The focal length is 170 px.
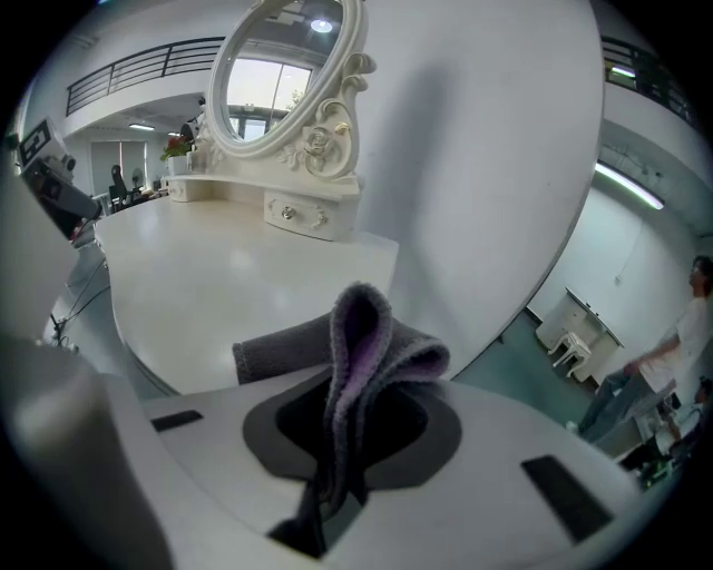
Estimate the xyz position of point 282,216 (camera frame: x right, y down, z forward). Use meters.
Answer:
(-0.142, -0.126, 0.302)

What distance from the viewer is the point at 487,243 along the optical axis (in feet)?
0.98

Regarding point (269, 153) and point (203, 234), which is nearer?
point (203, 234)

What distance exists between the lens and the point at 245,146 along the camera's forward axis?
13.84 inches

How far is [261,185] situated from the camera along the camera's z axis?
0.934 ft

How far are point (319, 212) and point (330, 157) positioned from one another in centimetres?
16.2

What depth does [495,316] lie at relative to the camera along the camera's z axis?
0.31 meters

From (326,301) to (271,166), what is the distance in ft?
1.40

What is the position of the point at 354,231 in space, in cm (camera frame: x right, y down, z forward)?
(-0.1, -12.4, 40.6)

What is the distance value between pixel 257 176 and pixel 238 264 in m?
0.36

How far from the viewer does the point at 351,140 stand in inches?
11.62

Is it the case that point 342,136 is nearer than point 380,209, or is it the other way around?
point 342,136

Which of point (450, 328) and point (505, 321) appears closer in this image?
point (505, 321)

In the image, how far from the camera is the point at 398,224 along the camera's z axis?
1.854 feet

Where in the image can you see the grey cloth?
(373,346)

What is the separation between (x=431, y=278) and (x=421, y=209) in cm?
21.3

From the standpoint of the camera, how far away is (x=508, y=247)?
0.26 m

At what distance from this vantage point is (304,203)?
274mm
